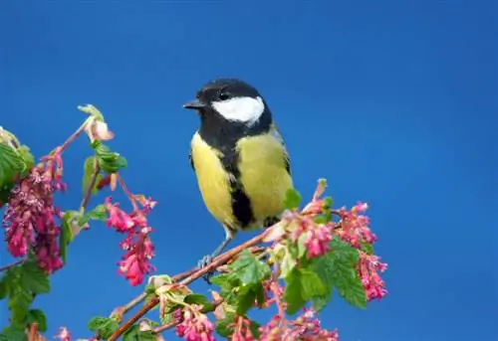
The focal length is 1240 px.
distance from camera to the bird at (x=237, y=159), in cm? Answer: 67.8 cm.
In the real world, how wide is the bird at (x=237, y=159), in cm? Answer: 5.3 cm.
